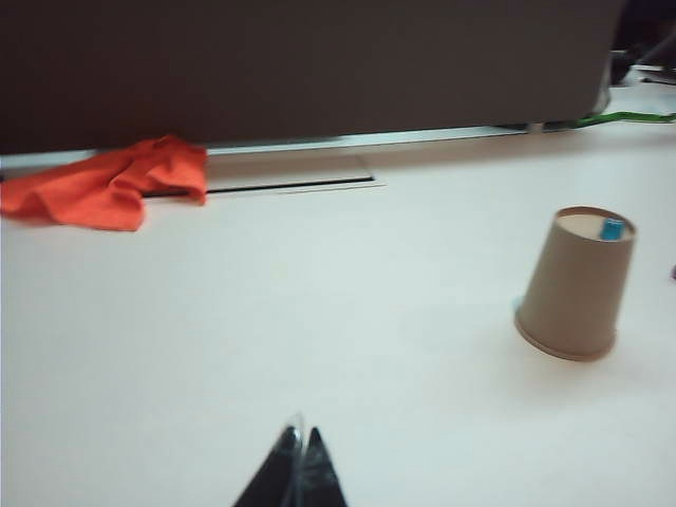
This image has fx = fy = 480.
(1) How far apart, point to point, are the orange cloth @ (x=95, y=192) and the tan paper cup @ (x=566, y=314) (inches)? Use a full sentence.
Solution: From the orange cloth @ (x=95, y=192) to the tan paper cup @ (x=566, y=314) it is 19.8 inches.
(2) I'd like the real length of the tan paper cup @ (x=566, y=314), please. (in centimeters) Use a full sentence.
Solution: Based on the photo, the length of the tan paper cup @ (x=566, y=314) is estimated at 11.1 centimeters.
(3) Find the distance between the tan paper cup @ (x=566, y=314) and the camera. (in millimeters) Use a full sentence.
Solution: The tan paper cup @ (x=566, y=314) lies at roughly 339 millimeters from the camera.
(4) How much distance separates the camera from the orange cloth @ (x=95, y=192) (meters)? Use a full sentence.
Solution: The orange cloth @ (x=95, y=192) is at a depth of 0.550 meters.
